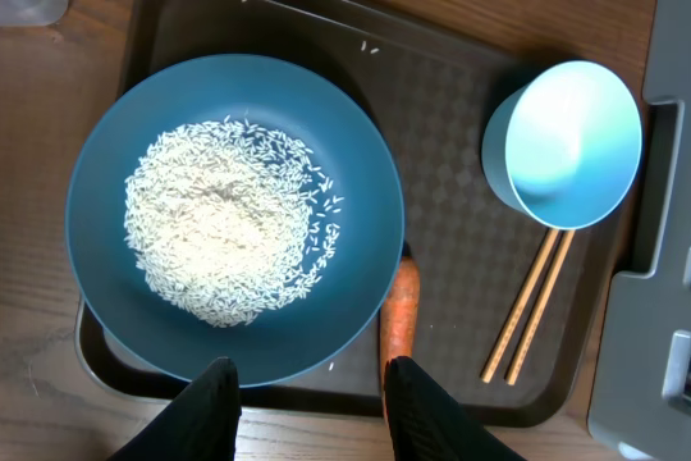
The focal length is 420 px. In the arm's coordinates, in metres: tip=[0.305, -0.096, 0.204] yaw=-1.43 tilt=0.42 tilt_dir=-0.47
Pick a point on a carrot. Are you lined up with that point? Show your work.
Carrot: at (399, 309)
Where the gripper would land: (237, 246)
Error right in the image ≈ 0.117 m
Error up in the image ≈ -0.047 m
Image right, in the arm's axes = (cos(yaw), sin(yaw)) = (cos(-1.43), sin(-1.43)) = (0.140, -0.990)
Image up, in the arm's axes = (-sin(yaw), cos(yaw)) = (0.990, 0.140)
Move = error right · image right + error up · image up = 0.117 · (0.140, -0.990) + (-0.047) · (0.990, 0.140) = (-0.030, -0.122) m
Goal = tip + move = (0.305, -0.096) + (-0.030, -0.122) = (0.275, -0.218) m
Length of the move = √((-0.030)² + (-0.122)²) = 0.126 m
Lined up (within 0.02 m)? 0.126 ≥ 0.02, so no
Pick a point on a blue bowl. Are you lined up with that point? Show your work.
Blue bowl: at (260, 88)
Where the gripper would land: (237, 246)
Error right in the image ≈ 0.014 m
Error up in the image ≈ 0.105 m
Image right, in the arm's axes = (cos(yaw), sin(yaw)) = (cos(-1.43), sin(-1.43)) = (0.140, -0.990)
Image up, in the arm's axes = (-sin(yaw), cos(yaw)) = (0.990, 0.140)
Move = error right · image right + error up · image up = 0.014 · (0.140, -0.990) + 0.105 · (0.990, 0.140) = (0.106, 0.001) m
Goal = tip + move = (0.305, -0.096) + (0.106, 0.001) = (0.411, -0.095) m
Length of the move = √(0.106² + 0.001²) = 0.106 m
Lined up (within 0.02 m)? 0.106 ≥ 0.02, so no
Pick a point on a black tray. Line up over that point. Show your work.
Black tray: at (430, 81)
Where the gripper would land: (237, 246)
Error right in the image ≈ 0.146 m
Error up in the image ≈ 0.124 m
Image right, in the arm's axes = (cos(yaw), sin(yaw)) = (cos(-1.43), sin(-1.43)) = (0.140, -0.990)
Image up, in the arm's axes = (-sin(yaw), cos(yaw)) = (0.990, 0.140)
Move = error right · image right + error up · image up = 0.146 · (0.140, -0.990) + 0.124 · (0.990, 0.140) = (0.143, -0.127) m
Goal = tip + move = (0.305, -0.096) + (0.143, -0.127) = (0.448, -0.223) m
Length of the move = √(0.143² + (-0.127)²) = 0.191 m
Lined up to begin with (within 0.02 m)? 0.191 ≥ 0.02, so no
